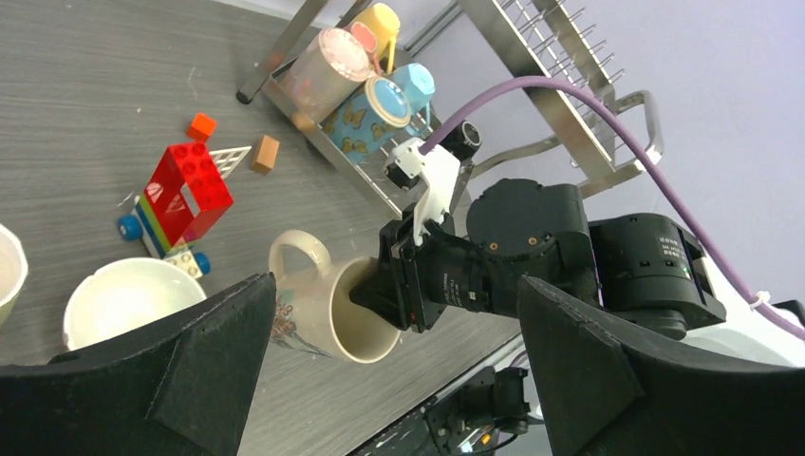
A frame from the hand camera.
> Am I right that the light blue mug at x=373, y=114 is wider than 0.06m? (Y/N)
Y
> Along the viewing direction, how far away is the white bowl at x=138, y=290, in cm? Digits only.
39.3
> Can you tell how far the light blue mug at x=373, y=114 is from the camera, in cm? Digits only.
56.4
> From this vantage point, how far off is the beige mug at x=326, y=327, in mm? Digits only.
330
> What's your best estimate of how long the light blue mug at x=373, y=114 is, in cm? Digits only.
12.3
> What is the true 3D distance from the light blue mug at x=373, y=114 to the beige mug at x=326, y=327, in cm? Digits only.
33.4
